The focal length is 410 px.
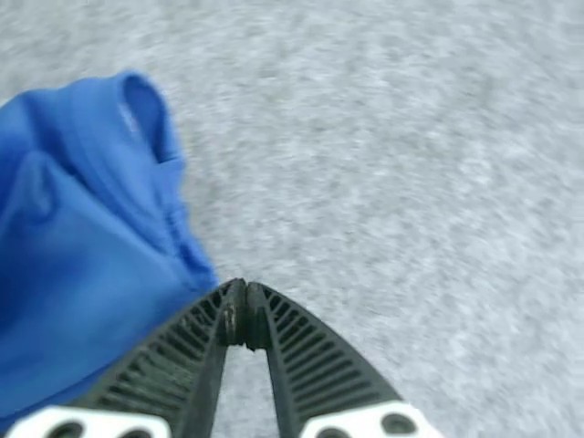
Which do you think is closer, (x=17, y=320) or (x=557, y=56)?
(x=17, y=320)

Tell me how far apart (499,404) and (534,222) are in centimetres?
7.2

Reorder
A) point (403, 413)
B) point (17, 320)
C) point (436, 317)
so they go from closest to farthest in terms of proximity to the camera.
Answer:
point (403, 413) < point (17, 320) < point (436, 317)

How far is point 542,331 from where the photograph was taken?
15.6 centimetres

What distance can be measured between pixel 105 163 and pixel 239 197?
0.178ft

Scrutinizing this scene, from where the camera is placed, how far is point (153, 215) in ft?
0.44

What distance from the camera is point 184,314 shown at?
10.5 cm

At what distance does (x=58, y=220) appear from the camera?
0.13 meters

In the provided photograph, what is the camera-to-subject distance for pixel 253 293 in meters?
0.12

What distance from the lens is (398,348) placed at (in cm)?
15.6

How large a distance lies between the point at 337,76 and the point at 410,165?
0.171ft

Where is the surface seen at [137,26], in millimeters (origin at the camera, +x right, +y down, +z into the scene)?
(-75, -89, 192)

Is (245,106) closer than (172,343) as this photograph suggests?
No

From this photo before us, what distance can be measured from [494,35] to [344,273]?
0.426 ft

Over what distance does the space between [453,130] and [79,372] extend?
16.6 cm

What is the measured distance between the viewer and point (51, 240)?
0.420 feet

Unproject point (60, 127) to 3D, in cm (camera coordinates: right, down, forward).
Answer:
(-7.6, -2.9, 13.2)

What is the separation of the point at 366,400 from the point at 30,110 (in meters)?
0.13

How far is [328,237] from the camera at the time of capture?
6.53 inches

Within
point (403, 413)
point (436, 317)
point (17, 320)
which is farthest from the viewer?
point (436, 317)

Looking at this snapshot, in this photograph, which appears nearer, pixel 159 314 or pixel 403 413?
pixel 403 413

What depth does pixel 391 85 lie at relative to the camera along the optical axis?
0.18 meters

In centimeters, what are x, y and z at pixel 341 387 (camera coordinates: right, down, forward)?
(0.9, 3.5, 8.5)
